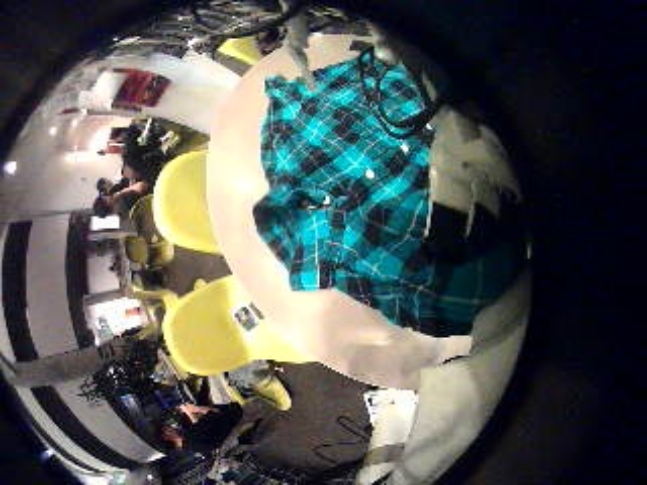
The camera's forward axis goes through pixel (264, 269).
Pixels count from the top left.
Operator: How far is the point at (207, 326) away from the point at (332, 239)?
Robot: 74.4 centimeters
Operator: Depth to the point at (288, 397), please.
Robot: 111.7 centimeters
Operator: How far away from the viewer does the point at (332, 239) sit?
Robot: 18.8 centimeters
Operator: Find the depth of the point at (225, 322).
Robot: 80.6 centimeters
